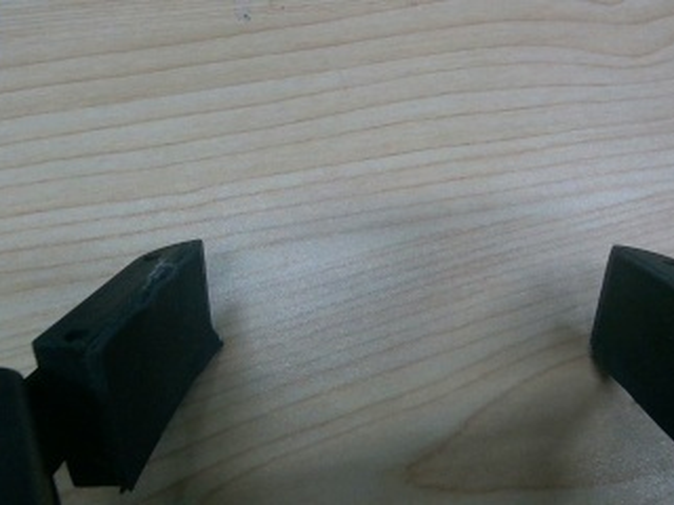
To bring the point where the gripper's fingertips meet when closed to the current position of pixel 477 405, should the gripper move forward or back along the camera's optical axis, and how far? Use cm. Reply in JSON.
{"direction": "back", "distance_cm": 1.9}

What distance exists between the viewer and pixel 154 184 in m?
0.122

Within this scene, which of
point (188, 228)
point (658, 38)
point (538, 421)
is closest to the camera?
point (538, 421)

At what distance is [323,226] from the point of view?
114 millimetres

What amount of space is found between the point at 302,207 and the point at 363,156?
0.022 metres

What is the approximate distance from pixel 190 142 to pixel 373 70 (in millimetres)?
57

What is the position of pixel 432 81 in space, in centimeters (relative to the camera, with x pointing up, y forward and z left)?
(5.1, 13.4, -2.8)

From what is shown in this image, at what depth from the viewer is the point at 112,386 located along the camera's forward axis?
6.2 centimetres

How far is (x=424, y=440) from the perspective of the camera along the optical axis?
9.2 cm

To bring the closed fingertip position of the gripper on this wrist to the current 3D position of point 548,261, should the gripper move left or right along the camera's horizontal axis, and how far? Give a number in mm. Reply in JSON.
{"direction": "right", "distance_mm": 36}

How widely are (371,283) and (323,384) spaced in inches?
1.00

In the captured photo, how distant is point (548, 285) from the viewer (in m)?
0.105

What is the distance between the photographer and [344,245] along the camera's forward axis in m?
0.112

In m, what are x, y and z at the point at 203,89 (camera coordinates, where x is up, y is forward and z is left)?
(0.048, 0.135, 0.039)

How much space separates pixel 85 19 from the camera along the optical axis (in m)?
0.150

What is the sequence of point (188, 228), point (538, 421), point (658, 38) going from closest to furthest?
point (538, 421) < point (188, 228) < point (658, 38)

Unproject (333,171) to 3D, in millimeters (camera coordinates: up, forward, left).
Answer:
(21, 121, 1)

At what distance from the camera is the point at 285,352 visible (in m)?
0.101

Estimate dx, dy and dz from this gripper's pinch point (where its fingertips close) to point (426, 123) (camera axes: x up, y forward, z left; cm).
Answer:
(4.4, 1.5, -1.0)

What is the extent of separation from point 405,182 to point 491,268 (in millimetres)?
31

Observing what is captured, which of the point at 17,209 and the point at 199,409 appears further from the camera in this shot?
the point at 17,209

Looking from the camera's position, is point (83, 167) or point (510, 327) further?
point (83, 167)

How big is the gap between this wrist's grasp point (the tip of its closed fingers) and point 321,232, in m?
0.023

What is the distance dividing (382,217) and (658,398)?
6.8 cm

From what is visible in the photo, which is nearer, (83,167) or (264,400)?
(264,400)

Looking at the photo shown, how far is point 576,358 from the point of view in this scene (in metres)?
0.097

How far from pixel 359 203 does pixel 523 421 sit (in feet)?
0.207
